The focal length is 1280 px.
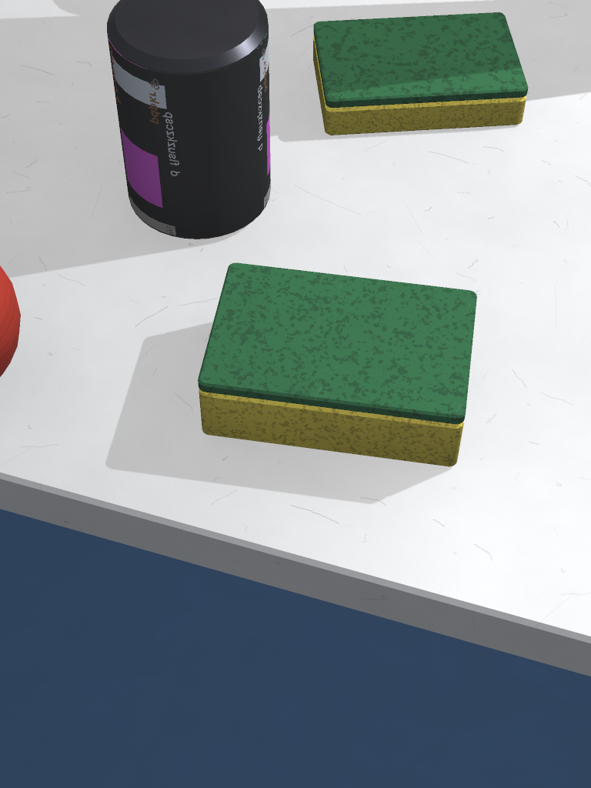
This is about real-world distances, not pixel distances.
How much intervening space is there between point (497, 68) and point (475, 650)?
3.121ft

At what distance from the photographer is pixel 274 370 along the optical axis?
0.55m

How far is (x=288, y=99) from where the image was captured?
0.72 m

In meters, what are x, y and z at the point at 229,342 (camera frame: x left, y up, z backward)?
(0.029, 0.023, -0.557)

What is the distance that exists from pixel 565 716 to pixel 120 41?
110.0 cm

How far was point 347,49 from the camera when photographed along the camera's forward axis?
707mm

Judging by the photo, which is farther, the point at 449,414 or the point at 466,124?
the point at 466,124

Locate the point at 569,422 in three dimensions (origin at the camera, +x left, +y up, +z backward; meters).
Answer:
(-0.123, -0.013, -0.577)

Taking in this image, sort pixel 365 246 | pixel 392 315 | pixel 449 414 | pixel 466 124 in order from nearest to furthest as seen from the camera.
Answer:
pixel 449 414 < pixel 392 315 < pixel 365 246 < pixel 466 124

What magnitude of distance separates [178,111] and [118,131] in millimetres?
129

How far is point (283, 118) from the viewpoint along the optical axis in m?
0.71

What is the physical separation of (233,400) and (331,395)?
4.3cm

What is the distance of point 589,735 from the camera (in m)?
1.45

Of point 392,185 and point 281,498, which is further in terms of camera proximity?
point 392,185

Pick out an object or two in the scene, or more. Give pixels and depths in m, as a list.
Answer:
- can (193, 111): 0.581 m

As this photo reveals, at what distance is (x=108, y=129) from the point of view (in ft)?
2.31

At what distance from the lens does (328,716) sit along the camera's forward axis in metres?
1.46

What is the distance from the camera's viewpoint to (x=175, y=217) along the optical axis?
0.63 metres
